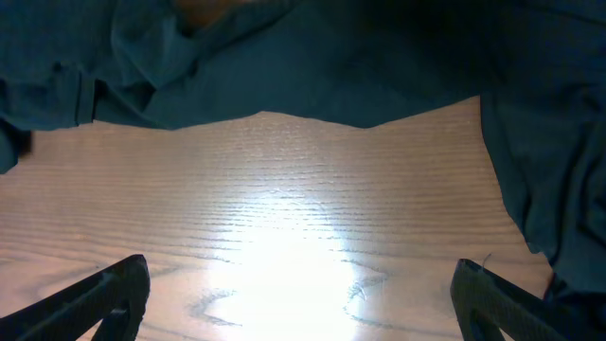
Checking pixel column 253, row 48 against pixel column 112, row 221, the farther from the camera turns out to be pixel column 112, row 221.
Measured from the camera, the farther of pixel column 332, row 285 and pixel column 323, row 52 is pixel column 332, row 285.
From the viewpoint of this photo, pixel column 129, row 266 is 8.5 centimeters away.
